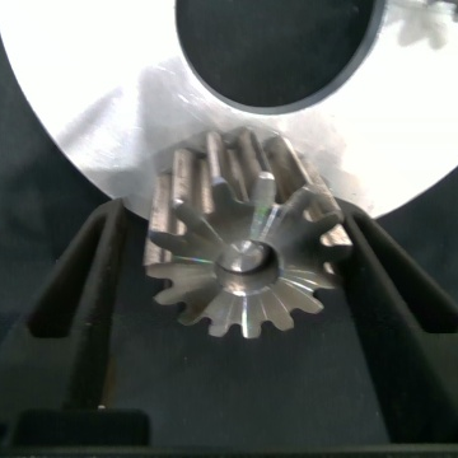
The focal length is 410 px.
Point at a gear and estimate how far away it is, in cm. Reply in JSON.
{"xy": [248, 239], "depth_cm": 10.0}
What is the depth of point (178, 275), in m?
0.105
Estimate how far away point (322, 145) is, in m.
0.115
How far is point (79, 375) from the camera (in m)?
0.071
